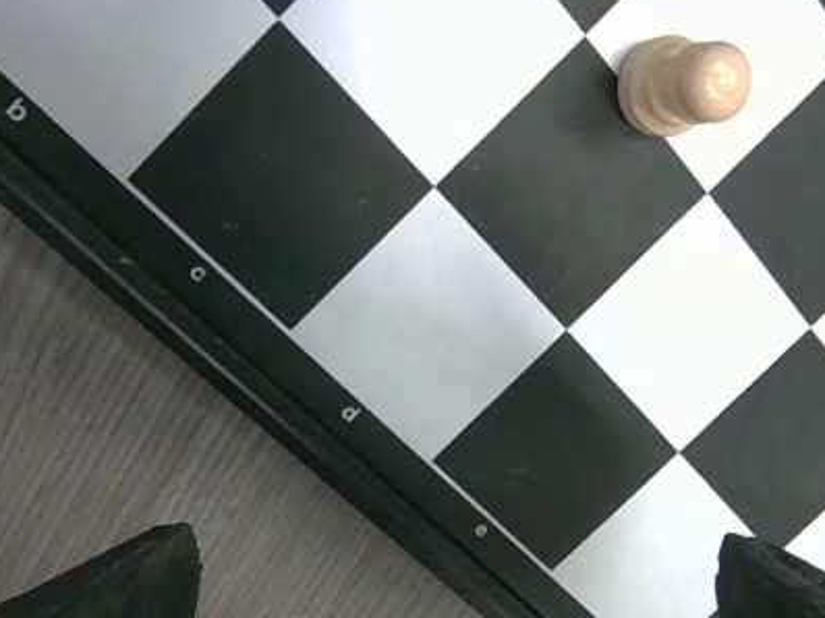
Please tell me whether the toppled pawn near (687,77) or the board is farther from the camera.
The board
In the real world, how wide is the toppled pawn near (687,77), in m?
About 0.014 m
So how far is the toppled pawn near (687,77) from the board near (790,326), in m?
About 0.059 m
